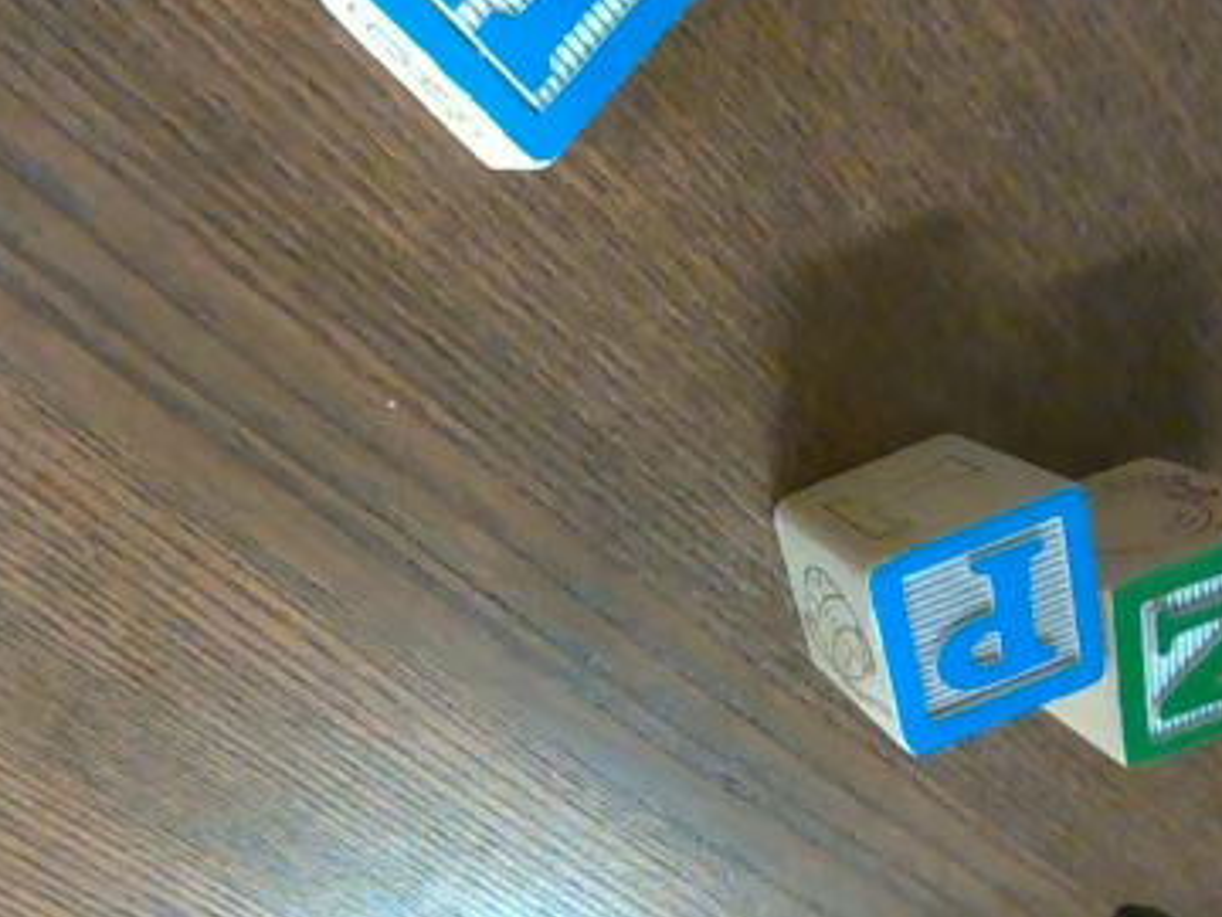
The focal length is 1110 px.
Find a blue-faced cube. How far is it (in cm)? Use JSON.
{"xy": [938, 541], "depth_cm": 13.7}
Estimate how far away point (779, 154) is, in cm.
14.7
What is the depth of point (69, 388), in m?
0.144
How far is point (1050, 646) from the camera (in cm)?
14.4
